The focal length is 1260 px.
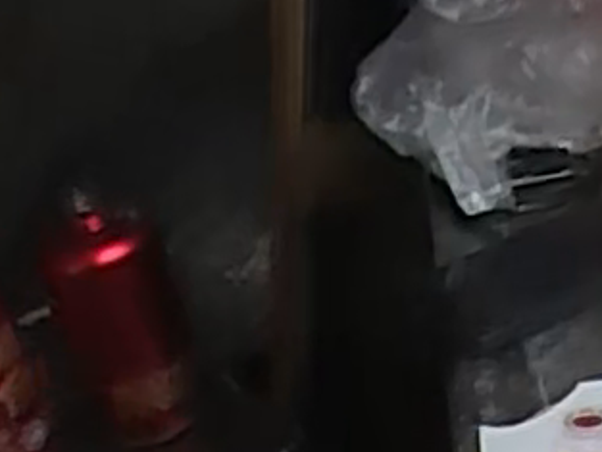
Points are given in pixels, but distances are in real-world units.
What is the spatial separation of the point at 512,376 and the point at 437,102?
0.216 meters

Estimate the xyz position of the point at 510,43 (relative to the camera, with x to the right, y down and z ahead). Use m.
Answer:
(0.136, -0.119, 0.813)

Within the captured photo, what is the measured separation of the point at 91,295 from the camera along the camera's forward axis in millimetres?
913

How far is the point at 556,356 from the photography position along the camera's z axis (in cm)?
58.8

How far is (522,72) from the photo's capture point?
0.838 meters

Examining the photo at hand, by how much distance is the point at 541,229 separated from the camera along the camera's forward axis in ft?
2.291

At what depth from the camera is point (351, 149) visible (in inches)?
49.75

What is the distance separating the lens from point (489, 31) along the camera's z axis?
0.805 m

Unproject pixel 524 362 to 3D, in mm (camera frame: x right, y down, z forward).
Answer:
(104, 64, 584)

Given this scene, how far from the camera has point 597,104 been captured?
875 millimetres

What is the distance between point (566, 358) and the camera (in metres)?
0.590

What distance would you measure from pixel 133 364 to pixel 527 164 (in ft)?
1.057

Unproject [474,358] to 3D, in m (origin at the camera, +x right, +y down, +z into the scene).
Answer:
(0.081, 0.062, 0.589)

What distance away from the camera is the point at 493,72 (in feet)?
2.733
